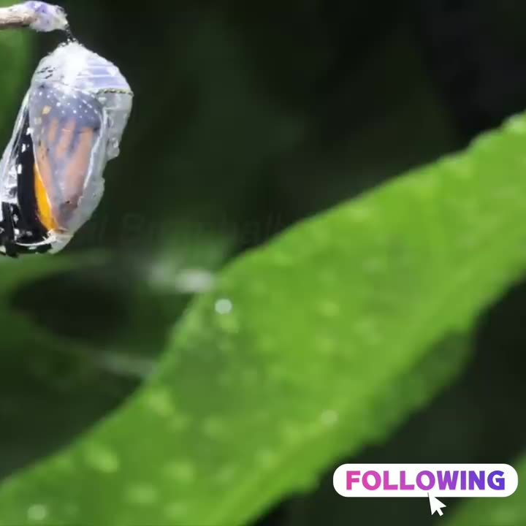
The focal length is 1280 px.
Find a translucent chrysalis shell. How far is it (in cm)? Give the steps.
Location: (57, 155)
Edge pixels: (10, 256), (99, 57)
Apparent size = sqrt((99 - 10)**2 + (256 - 57)**2) = 218 px
Real size ~ 2.6 cm
Distance = focal length * real size / apparent size = 1280 * 2.6 / 218 = 15.3 cm
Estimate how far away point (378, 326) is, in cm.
15.4
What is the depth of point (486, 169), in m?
0.15
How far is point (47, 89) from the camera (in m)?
0.15
